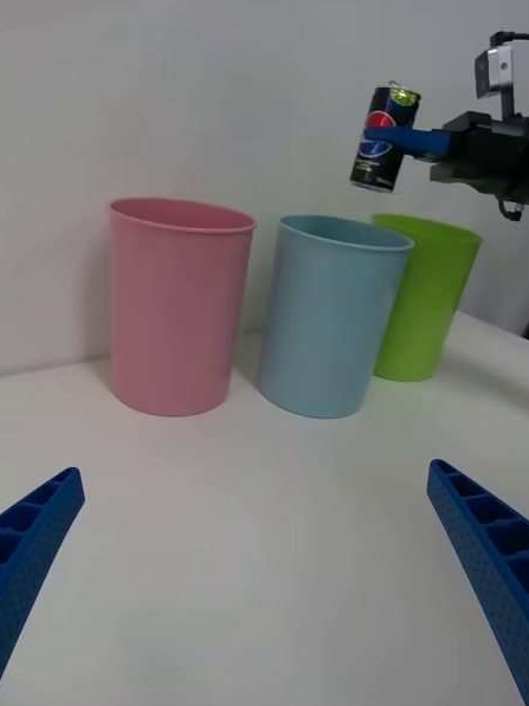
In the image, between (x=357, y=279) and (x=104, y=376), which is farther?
(x=104, y=376)

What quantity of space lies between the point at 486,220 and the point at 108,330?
0.846m

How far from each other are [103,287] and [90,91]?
21.5cm

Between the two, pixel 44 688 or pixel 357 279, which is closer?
pixel 44 688

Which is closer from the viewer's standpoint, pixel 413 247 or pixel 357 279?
pixel 357 279

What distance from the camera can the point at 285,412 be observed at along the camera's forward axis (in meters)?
0.560

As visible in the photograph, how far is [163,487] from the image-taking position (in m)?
0.417

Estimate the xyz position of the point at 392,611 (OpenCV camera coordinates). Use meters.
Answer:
(0.094, 0.191, 0.344)

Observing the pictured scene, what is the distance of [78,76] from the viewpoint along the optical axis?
0.452 meters

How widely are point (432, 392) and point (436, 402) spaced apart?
0.093ft

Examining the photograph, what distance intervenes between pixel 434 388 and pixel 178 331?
1.295 feet

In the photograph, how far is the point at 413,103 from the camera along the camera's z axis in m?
0.420

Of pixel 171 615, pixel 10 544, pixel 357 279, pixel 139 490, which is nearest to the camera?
pixel 10 544

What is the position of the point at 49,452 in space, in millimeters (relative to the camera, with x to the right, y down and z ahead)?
(-202, 93, 433)

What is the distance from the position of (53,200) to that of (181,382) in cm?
23.8

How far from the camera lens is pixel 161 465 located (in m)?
0.444

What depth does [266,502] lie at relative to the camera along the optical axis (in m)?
0.423

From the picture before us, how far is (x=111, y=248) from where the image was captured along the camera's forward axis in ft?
1.489

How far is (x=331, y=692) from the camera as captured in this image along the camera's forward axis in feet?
0.949

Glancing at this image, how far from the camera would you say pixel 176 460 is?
0.452m

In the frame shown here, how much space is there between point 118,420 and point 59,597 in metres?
0.205

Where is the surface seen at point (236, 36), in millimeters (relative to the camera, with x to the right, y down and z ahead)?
(-33, -366, 526)

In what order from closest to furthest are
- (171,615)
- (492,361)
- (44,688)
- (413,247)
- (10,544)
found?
(10,544)
(44,688)
(171,615)
(413,247)
(492,361)
